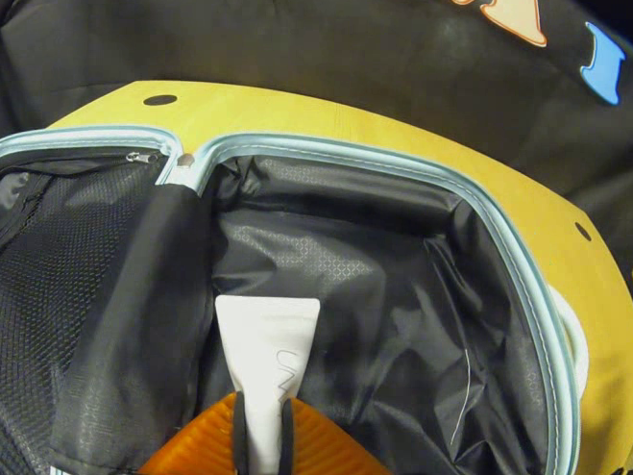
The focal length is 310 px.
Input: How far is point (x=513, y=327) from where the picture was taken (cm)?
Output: around 16.4 cm
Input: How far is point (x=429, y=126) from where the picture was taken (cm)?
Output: around 57.0 cm
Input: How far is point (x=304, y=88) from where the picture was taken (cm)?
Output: around 53.9 cm
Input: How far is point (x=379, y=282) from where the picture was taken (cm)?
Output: around 21.5 cm
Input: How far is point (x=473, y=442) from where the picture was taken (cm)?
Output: around 13.6 cm
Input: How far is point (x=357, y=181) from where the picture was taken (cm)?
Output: around 22.7 cm
